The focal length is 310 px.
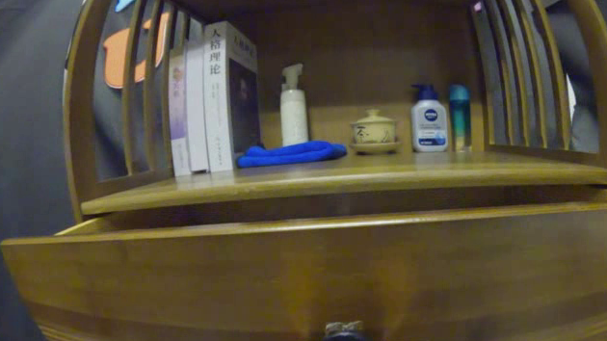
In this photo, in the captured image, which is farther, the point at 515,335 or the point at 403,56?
the point at 403,56

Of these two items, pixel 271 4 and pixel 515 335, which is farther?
pixel 271 4

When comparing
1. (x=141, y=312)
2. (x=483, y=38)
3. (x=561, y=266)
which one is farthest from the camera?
(x=483, y=38)

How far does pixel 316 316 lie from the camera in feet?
0.430

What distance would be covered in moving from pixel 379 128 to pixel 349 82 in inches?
6.38

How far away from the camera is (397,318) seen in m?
0.126

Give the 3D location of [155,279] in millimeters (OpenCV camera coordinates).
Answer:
(-80, 60, 140)

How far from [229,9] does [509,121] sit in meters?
0.567

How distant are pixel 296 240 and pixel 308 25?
0.565 meters

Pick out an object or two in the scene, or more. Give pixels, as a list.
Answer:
- countertop (352, 179)

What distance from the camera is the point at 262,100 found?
551 millimetres

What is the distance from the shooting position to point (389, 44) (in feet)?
1.761

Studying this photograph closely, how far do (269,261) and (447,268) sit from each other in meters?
0.081

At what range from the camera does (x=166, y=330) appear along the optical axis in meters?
0.143

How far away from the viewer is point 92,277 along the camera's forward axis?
14.3 cm

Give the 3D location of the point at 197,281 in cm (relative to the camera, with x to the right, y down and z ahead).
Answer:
(-5.4, 5.9, 13.7)

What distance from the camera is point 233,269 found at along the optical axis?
0.439 ft

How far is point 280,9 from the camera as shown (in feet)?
1.838
